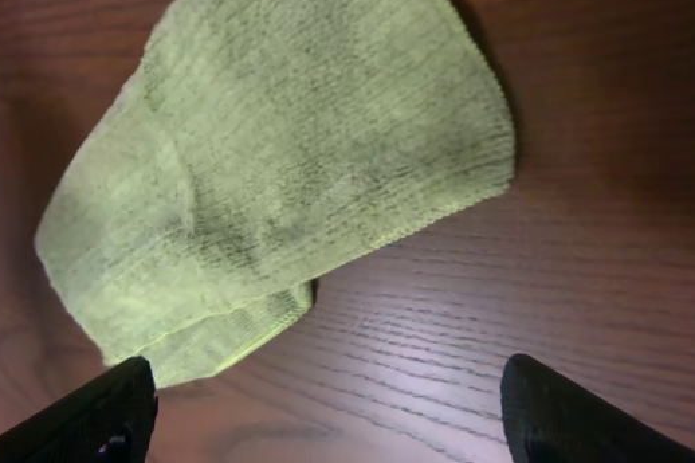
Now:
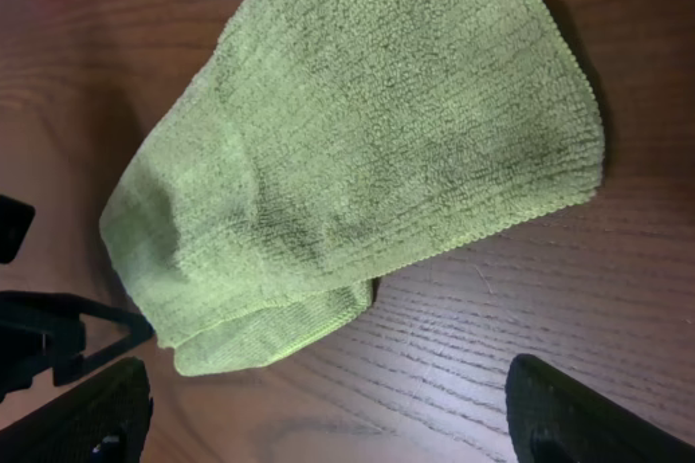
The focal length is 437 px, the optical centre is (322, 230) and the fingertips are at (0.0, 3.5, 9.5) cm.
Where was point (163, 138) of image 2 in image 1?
[95, 150]
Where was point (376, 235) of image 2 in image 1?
[308, 237]
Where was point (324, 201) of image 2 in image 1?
[258, 206]
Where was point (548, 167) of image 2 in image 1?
[463, 162]
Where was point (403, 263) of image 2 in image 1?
[337, 263]
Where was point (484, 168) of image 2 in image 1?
[406, 165]
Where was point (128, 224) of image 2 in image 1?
[65, 240]
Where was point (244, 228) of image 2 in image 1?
[181, 237]
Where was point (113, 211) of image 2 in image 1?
[48, 227]
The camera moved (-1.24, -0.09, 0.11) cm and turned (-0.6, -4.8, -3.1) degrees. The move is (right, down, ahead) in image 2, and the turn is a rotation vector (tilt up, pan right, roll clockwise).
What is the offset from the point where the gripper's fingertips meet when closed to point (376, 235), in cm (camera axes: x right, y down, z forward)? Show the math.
Same point in image 1: (308, 237)
Lens distortion: small
With the camera's turn undone = (308, 237) rotated by (0.6, 4.8, 3.1) degrees = (344, 233)
Disparity in x = 344 − 376 = -32 px
Pixels from centre = 344 − 322 = 22 px
Depth = (focal length × move right − pixels from centre × move ahead) ÷ disparity = (437 × (-1.24) − 22 × 0.11) ÷ (-32) = (-541.88 − 2.42) ÷ (-32) = -544.3 ÷ (-32) = 17.0 cm
Right of the camera = (x − centre x) × depth ÷ focal length = (376 − 322) × 17.0 ÷ 437 = 2.1 cm
Down from the camera = (y − centre y) × depth ÷ focal length = (235 − 230) × 17.0 ÷ 437 = 0.2 cm
From the fingertips = (right, down, depth) − fingertips = (2.1, 0.2, 17.0) − (0.0, 3.5, 9.5) = (2.1, -3.3, 7.5) cm
If I closed now, would that point be between the fingertips? no
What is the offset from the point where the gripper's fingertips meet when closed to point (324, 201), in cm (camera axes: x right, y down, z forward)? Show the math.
Same point in image 1: (258, 206)
Lens distortion: small
With the camera's turn undone = (258, 206) rotated by (0.6, 4.8, 3.1) degrees = (296, 199)
Disparity in x = 296 − 324 = -28 px
Pixels from centre = 296 − 322 = -26 px
Depth = (focal length × move right − pixels from centre × move ahead) ÷ disparity = (437 × (-1.24) − (-26) × 0.11) ÷ (-28) = (-541.88 − (-2.86)) ÷ (-28) = -539.02 ÷ (-28) = 19.3 cm
Right of the camera = (x − centre x) × depth ÷ focal length = (324 − 322) × 19.3 ÷ 437 = 0.1 cm
Down from the camera = (y − centre y) × depth ÷ focal length = (201 − 230) × 19.3 ÷ 437 = -1.3 cm
From the fingertips = (right, down, depth) − fingertips = (0.1, -1.3, 19.3) − (0.0, 3.5, 9.5) = (0.1, -4.8, 9.8) cm
If I closed now, would that point be between the fingertips? no
